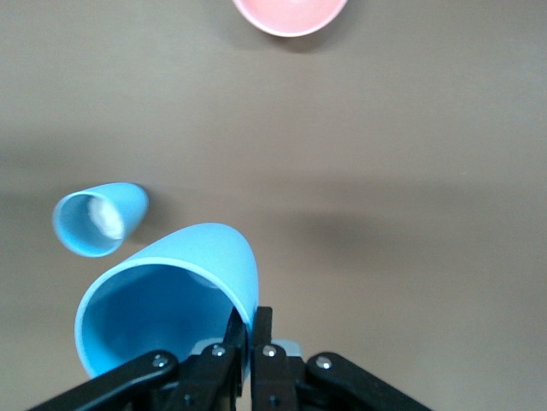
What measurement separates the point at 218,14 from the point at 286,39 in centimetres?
8.9

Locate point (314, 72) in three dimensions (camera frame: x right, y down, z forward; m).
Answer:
(0.049, -0.171, 0.420)

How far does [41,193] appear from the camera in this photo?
0.470m

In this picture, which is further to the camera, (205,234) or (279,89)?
(279,89)

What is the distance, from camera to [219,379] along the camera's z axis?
9.8 cm

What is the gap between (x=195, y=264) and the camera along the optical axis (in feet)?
0.451

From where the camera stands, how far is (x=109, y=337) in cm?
16.0

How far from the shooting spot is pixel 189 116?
437 millimetres

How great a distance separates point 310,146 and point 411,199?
0.162 metres

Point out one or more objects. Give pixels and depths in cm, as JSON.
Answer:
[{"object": "held cup", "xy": [167, 295], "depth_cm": 21.6}]

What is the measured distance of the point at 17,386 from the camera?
56.8cm

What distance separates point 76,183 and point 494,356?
704 mm

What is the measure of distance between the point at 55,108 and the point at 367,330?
55.6 centimetres

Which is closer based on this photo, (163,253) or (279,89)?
(163,253)

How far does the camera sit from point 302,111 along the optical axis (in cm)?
43.4

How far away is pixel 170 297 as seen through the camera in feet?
0.713

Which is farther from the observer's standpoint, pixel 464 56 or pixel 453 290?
pixel 453 290

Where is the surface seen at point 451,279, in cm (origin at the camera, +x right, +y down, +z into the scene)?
(26.8, 11.1, 50.0)
